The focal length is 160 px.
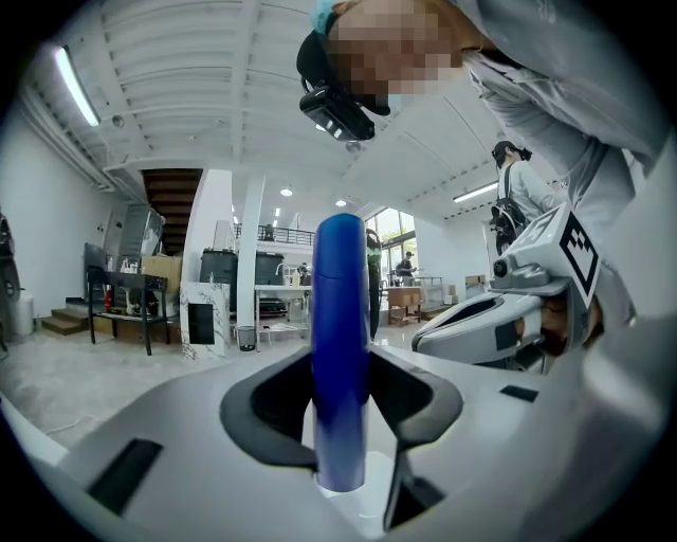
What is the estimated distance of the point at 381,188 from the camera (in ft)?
10.469

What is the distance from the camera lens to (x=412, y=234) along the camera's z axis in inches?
196.04

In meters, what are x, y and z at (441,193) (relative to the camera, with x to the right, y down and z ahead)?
(2.204, -1.634, 2.884)

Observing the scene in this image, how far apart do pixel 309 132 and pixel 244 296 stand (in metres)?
2.388

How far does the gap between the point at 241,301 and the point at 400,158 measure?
3233 millimetres

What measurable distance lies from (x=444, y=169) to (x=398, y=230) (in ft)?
9.917

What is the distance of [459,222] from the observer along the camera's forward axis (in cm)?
405.1

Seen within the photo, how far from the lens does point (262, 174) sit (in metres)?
2.125

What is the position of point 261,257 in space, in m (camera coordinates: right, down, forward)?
(-1.143, -0.173, 2.237)

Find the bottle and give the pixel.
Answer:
(341,350)

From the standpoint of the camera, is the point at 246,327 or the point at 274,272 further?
the point at 274,272

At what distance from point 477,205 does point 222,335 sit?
5.976m

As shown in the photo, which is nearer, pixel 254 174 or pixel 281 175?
pixel 254 174

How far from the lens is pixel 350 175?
100.71 inches

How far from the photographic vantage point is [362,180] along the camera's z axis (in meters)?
2.916

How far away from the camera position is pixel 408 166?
2.442 metres

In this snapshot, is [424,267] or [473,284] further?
[424,267]

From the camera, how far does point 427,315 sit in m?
3.154
